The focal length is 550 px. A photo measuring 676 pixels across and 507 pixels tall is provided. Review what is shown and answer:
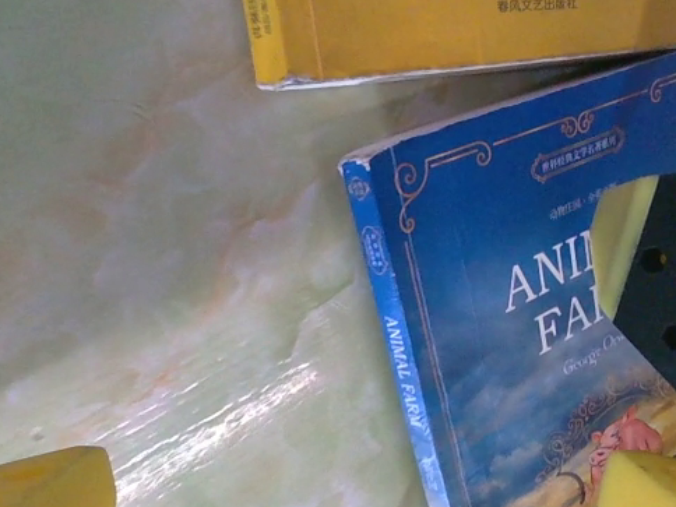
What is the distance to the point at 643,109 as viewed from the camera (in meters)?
0.172

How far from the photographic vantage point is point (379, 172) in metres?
0.132

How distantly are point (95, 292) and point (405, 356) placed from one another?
0.078m

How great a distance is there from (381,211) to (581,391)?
0.103 meters

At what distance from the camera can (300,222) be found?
140 mm

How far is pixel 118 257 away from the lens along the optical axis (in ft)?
0.393

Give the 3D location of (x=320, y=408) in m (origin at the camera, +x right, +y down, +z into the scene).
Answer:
(-0.005, 0.043, 0.150)

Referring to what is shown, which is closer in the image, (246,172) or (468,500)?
(246,172)

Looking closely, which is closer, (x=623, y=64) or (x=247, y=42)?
(x=247, y=42)

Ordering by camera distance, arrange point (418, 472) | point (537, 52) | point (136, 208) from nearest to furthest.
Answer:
point (136, 208)
point (537, 52)
point (418, 472)

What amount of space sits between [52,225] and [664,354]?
0.443 ft

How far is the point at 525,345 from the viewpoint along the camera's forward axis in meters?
0.165

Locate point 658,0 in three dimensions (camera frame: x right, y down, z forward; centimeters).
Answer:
(9.7, -7.7, 16.5)

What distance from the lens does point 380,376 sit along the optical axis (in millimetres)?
158

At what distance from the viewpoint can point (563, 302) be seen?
170 millimetres

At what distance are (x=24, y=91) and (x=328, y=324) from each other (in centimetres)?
8.7

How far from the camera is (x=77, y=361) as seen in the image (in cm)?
11.9

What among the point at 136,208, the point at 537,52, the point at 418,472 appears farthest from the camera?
the point at 418,472

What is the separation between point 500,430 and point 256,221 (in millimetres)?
99

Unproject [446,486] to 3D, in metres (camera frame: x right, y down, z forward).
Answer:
(0.032, 0.068, 0.157)

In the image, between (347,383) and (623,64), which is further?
(623,64)

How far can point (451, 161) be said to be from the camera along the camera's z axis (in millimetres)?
142

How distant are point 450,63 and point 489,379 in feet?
0.292
